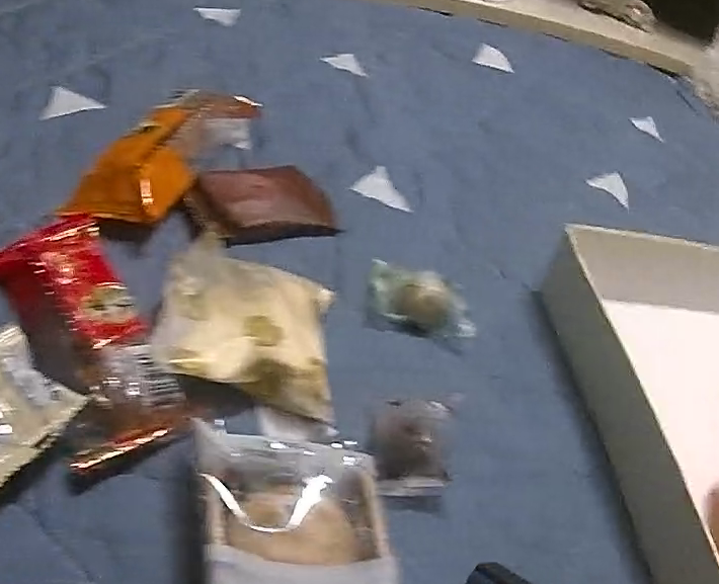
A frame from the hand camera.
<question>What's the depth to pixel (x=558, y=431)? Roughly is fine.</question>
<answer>approximately 15 in</answer>
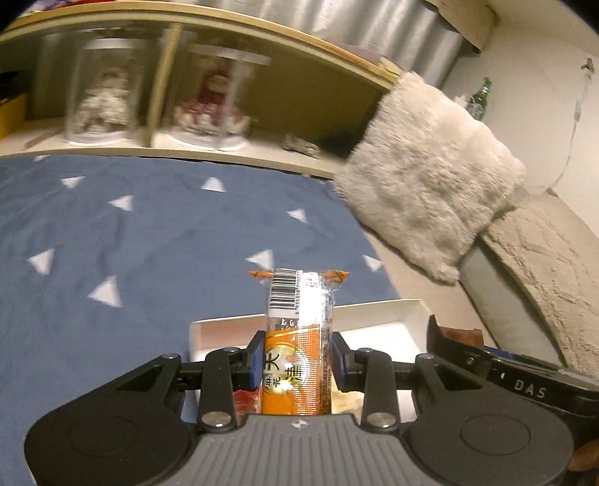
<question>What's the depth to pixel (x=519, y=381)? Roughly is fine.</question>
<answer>approximately 4 in</answer>
